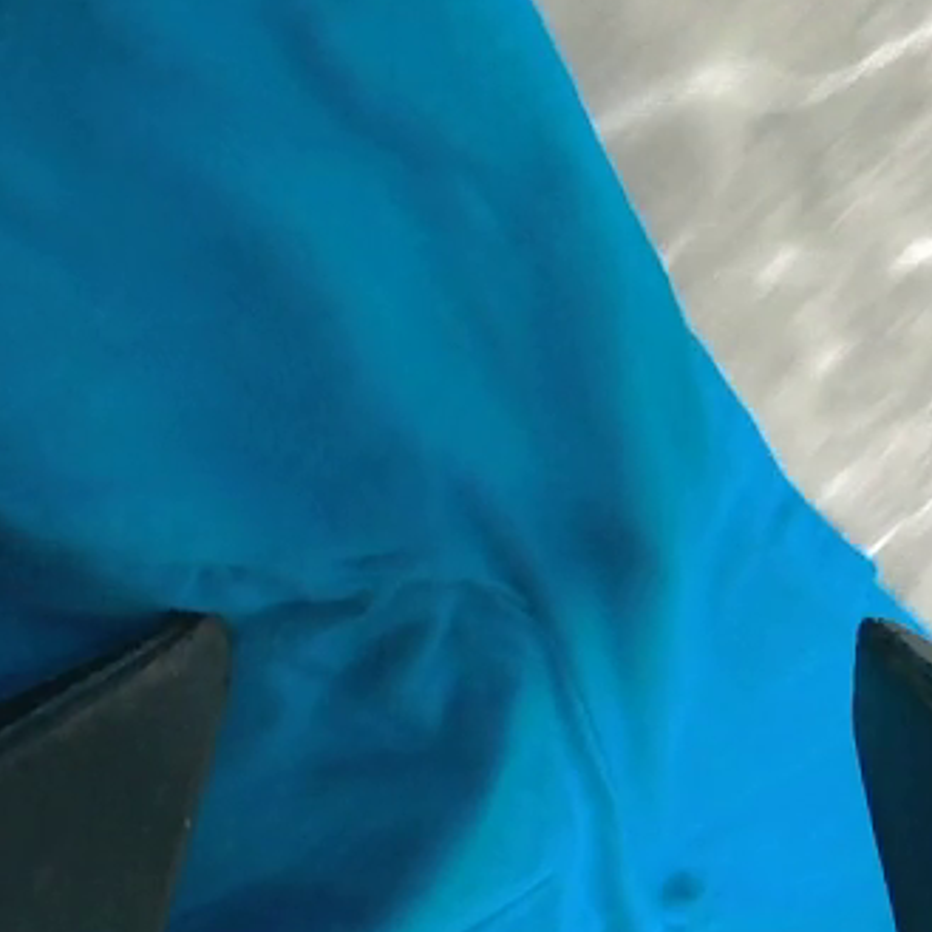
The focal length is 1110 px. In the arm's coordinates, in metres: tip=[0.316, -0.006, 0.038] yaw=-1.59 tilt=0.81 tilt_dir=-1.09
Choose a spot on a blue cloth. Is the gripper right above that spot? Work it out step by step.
Blue cloth: at (160, 245)
Where the gripper would land: (413, 555)
Offset right in the image ≈ -0.028 m
Offset up in the image ≈ 0.052 m
Image right, in the arm's axes = (cos(yaw), sin(yaw)) = (cos(-1.59), sin(-1.59)) = (-0.019, -1.000)
Image up, in the arm's axes = (-sin(yaw), cos(yaw)) = (1.000, -0.019)
Move = offset right * image right + offset up * image up = -0.028 * (-0.019, -1.000) + 0.052 * (1.000, -0.019) = (0.053, 0.027) m
New position = tip + move = (0.316, -0.006) + (0.053, 0.027) = (0.369, 0.021) m
Distance to move = sqrt(0.053^2 + 0.027^2) = 0.059 m
Lined up (within 0.02 m)? 0.059 >= 0.02, so no
